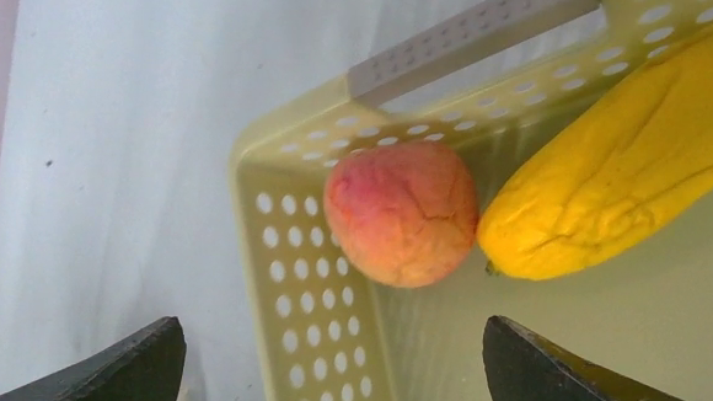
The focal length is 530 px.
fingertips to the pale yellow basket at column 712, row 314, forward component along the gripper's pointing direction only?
2.8 centimeters
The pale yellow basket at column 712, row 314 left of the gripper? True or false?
false
